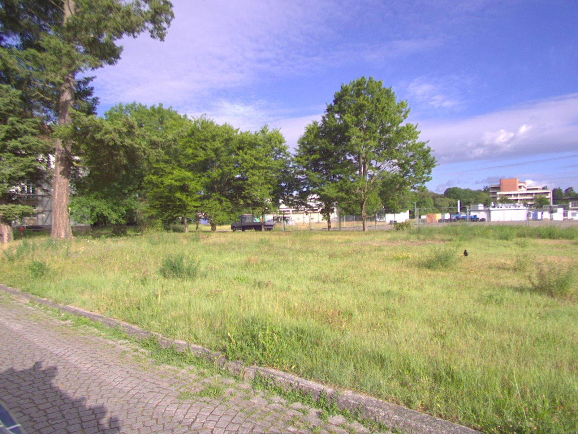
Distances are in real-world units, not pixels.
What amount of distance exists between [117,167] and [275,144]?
14808 millimetres

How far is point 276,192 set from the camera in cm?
3357

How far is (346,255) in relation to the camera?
1313 centimetres

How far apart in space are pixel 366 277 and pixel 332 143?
22848mm

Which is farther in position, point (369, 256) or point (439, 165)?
point (439, 165)

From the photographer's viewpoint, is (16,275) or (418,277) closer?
(418,277)

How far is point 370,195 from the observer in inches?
981

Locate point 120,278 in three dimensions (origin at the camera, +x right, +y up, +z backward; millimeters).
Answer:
(-3921, -1381, -8196)

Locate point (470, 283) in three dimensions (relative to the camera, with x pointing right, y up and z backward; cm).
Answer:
(393, -140, -803)

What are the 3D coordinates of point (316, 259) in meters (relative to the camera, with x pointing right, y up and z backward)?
(0.89, -1.34, -11.60)

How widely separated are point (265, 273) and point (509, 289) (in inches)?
206

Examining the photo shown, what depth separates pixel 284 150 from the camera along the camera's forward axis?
108ft

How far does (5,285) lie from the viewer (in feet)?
28.1

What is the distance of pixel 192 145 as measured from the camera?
34.4 metres

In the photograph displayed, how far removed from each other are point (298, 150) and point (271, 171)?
393 centimetres

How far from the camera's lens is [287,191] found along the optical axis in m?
34.9

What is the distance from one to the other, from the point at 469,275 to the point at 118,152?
58.5 ft

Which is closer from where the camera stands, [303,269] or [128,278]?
[128,278]

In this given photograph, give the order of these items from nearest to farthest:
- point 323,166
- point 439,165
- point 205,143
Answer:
point 439,165 → point 323,166 → point 205,143

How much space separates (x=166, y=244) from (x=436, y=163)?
18.4m

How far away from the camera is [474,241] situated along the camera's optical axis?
1785 centimetres

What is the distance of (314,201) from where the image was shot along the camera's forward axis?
94.2ft

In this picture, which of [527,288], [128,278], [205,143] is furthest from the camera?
[205,143]
